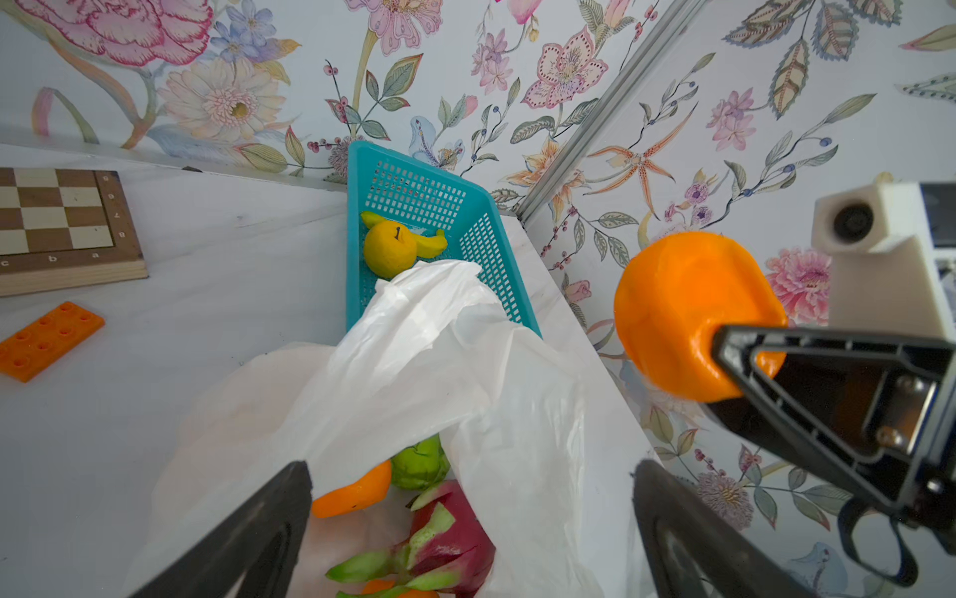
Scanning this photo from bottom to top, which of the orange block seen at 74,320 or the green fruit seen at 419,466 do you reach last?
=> The orange block.
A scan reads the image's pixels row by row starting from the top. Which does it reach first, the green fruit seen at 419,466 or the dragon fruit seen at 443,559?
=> The green fruit.
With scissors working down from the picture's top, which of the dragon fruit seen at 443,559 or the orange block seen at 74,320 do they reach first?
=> The orange block.
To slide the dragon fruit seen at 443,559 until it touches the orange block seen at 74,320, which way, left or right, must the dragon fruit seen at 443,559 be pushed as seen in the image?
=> Left.
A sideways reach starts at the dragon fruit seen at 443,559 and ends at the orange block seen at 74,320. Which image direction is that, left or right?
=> Left.
